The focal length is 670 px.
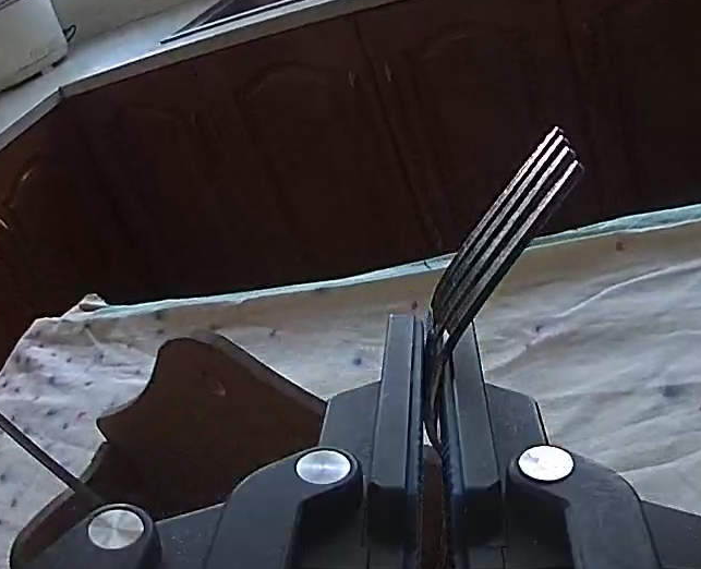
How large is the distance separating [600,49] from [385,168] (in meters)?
0.465

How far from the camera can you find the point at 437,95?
3.771ft

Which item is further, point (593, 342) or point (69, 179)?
point (69, 179)

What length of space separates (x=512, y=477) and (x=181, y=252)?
1.532 meters

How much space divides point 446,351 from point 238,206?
134.9 cm

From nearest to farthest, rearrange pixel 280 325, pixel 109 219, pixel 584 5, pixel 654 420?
pixel 654 420, pixel 280 325, pixel 584 5, pixel 109 219

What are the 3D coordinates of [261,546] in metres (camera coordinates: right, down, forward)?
(-0.011, 0.030, 0.073)

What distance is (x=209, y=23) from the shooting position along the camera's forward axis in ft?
4.206

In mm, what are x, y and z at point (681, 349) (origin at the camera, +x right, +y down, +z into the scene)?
(175, 40, 329)

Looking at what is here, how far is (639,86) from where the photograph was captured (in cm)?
103.7

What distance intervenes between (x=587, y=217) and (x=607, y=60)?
1.063 feet

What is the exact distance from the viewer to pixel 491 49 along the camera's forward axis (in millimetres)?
1069

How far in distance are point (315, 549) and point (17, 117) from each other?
1.431m

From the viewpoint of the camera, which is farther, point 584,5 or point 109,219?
point 109,219

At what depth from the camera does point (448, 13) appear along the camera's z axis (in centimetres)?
104.6

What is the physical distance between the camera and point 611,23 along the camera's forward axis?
0.980m

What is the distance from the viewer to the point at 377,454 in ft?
0.301

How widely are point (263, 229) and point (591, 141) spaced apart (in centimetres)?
70.9

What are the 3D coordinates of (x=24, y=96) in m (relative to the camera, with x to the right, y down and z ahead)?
(-0.791, -0.412, 1.430)

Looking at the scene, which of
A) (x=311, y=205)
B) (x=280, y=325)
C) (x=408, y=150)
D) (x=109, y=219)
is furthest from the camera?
(x=109, y=219)

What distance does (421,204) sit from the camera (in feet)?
4.290

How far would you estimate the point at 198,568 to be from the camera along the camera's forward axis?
0.246 ft

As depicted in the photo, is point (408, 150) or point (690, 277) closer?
point (690, 277)
